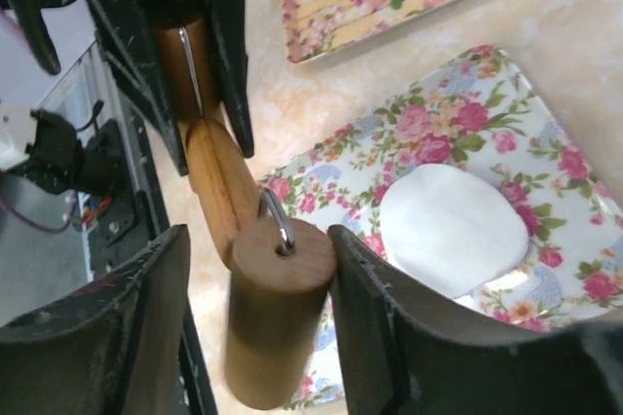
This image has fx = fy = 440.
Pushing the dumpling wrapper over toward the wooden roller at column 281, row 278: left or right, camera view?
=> left
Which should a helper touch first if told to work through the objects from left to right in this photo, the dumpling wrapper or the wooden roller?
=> the wooden roller
